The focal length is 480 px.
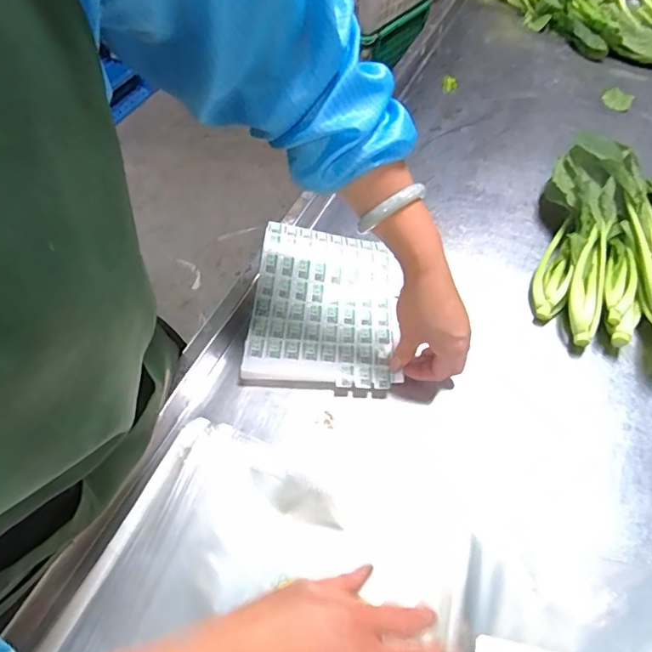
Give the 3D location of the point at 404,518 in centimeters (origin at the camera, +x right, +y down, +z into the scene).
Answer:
(7.1, 17.5, 44.5)

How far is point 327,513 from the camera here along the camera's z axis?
1.446ft

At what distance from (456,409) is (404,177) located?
257mm

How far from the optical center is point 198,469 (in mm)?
466

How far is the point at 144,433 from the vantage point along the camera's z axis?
397 millimetres

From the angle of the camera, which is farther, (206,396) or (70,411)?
(206,396)

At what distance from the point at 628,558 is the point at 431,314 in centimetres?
26.5

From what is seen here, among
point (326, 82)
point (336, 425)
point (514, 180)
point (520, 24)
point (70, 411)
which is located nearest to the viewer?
point (70, 411)

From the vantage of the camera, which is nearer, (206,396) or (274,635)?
(274,635)

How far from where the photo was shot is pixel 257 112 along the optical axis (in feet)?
1.26

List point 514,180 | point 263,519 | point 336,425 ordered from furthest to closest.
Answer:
point 514,180, point 336,425, point 263,519

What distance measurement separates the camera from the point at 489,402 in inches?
20.92

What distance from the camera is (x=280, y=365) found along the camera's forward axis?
52.7cm

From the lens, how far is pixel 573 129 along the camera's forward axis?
761 millimetres

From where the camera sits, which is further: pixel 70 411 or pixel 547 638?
pixel 547 638

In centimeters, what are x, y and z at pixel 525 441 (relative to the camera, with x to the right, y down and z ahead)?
(20.6, 11.9, 50.0)

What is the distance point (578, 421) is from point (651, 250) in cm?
24.0

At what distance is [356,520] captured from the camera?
1.444ft

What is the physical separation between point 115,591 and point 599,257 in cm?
61.9

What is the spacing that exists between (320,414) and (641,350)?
374 millimetres

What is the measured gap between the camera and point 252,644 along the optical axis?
301mm

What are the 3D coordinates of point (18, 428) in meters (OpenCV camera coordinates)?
(-0.126, 0.042, 0.201)

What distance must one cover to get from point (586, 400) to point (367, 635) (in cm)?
34.3
